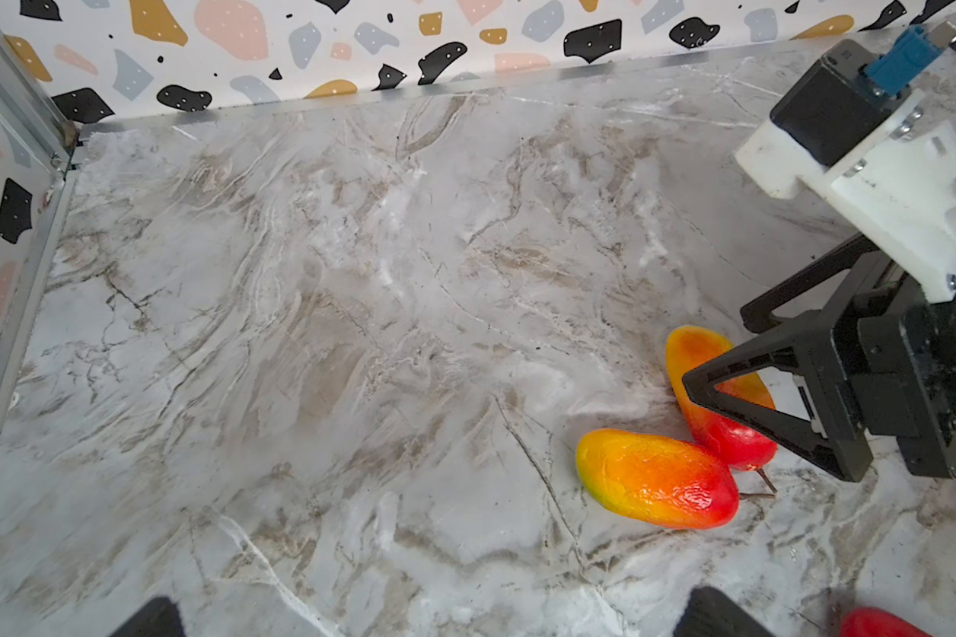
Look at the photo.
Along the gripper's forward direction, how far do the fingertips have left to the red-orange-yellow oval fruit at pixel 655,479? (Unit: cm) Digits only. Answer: 13.9
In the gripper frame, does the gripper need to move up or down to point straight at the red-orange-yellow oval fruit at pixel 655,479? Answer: down
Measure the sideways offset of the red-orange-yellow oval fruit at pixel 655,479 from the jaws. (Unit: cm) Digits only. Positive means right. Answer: 11.8
